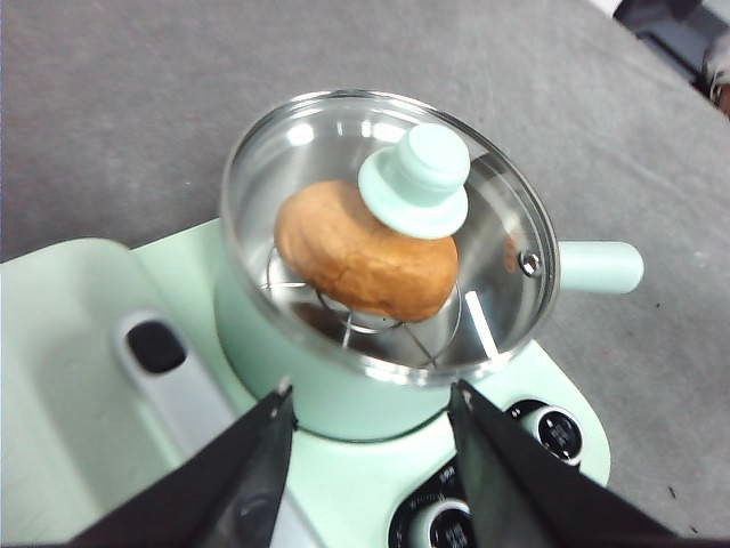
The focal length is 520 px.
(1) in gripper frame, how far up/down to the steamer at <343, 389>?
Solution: It's 1.7 inches down.
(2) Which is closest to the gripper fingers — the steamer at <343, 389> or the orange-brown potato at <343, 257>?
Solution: The closer one is the steamer.
